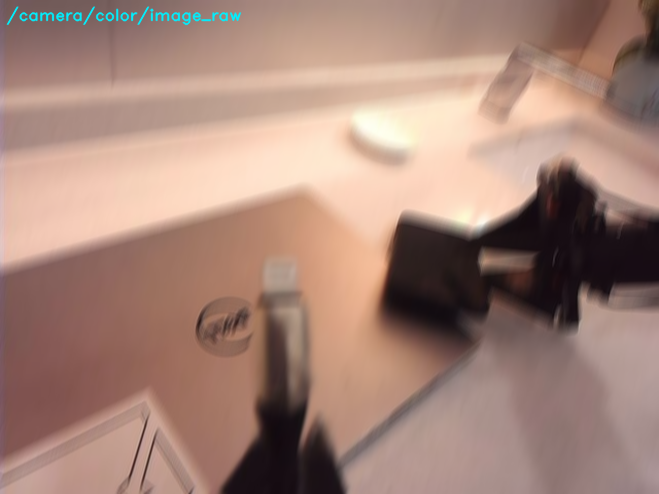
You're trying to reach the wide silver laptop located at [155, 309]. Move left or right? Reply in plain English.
Left, as far as I can tell.
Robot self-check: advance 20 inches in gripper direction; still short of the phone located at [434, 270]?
No.
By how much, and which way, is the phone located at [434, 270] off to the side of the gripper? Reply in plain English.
3.5 inches right, roughly.
